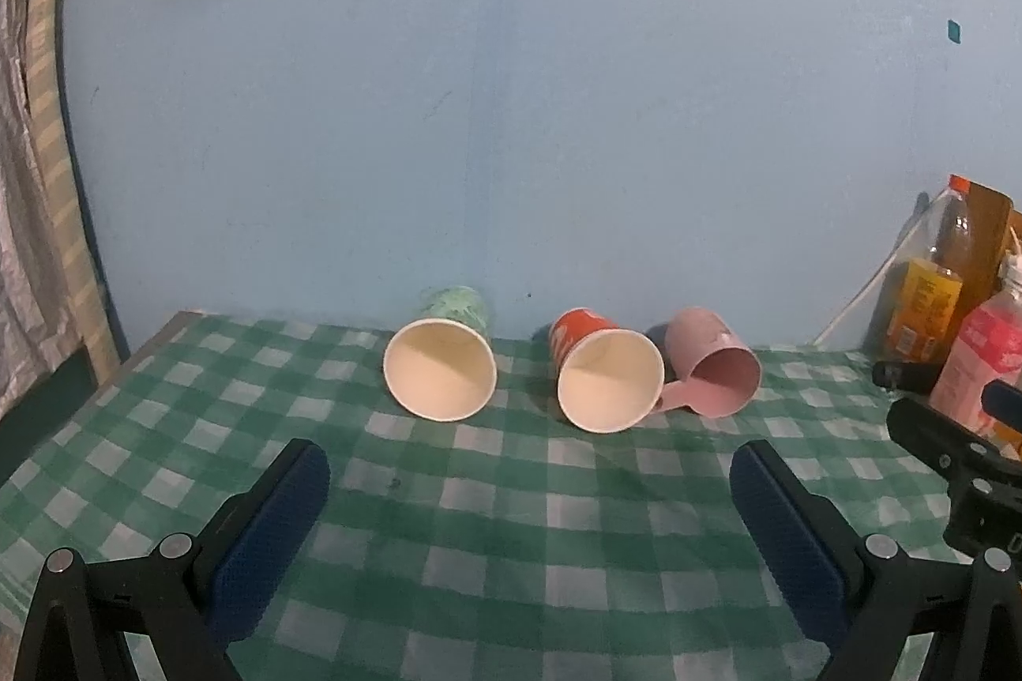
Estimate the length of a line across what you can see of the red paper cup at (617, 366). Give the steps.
True span: about 8.6 cm
Opposite edges: (556, 376), (662, 360)
Span in pixels = sqrt((662 - 556)^2 + (376 - 360)^2) = 107 px
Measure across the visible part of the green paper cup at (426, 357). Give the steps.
True span: about 8.5 cm
Opposite edges: (383, 364), (490, 348)
Span in pixels = sqrt((490 - 383)^2 + (364 - 348)^2) = 108 px
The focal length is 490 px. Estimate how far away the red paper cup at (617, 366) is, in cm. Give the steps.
Depth = focal length * true span / span in pixels = 490 * 8.6 / 107 = 39.4 cm
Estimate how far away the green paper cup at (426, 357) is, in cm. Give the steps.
Depth = focal length * true span / span in pixels = 490 * 8.5 / 108 = 38.6 cm
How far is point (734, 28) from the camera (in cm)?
39.8
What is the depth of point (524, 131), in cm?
43.5
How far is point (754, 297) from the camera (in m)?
0.521
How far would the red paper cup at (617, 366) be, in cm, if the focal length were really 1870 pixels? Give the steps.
Depth = focal length * true span / span in pixels = 1870 * 8.6 / 107 = 150.3 cm
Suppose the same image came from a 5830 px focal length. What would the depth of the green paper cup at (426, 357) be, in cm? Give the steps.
Depth = focal length * true span / span in pixels = 5830 * 8.5 / 108 = 458.8 cm
